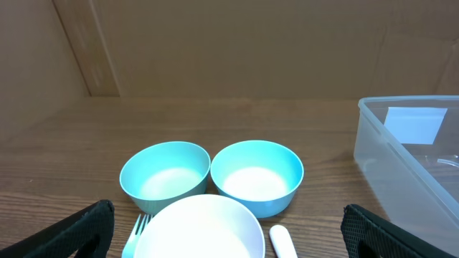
**Which gripper side, left or right, should face away from the teal cup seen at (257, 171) for a sideways push, as the camera sees it?**
left

**Seen from the wrist camera, should the robot steer its gripper right or left to retreat from the teal cup?**
left

